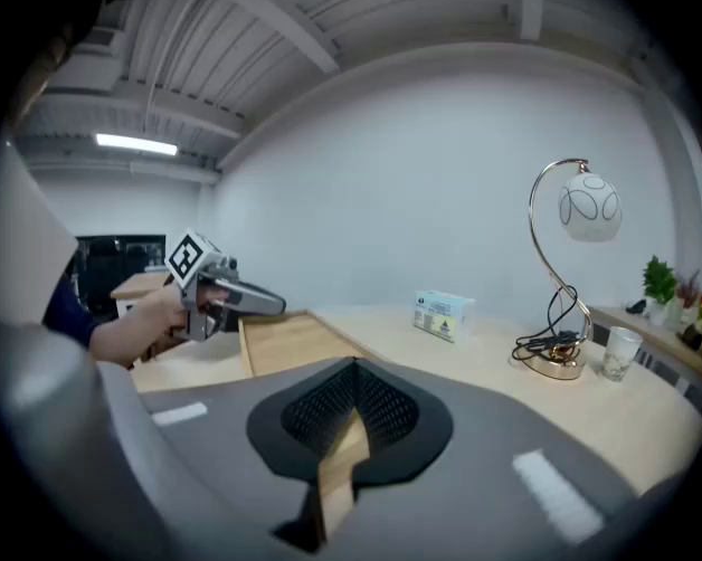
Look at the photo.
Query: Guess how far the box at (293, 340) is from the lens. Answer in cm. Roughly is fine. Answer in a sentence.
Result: The box at (293, 340) lies at roughly 21 cm from the camera.
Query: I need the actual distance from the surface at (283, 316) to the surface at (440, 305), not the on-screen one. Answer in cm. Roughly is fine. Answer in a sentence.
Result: distance from the surface at (283, 316) to the surface at (440, 305) is roughly 33 cm
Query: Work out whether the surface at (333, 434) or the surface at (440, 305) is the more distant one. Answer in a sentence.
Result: Of the surface at (333, 434) and the surface at (440, 305), the one with the larger depth is the surface at (440, 305).
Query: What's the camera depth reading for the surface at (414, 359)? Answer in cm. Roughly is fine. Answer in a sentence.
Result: The camera is separated from the surface at (414, 359) by 28 cm.
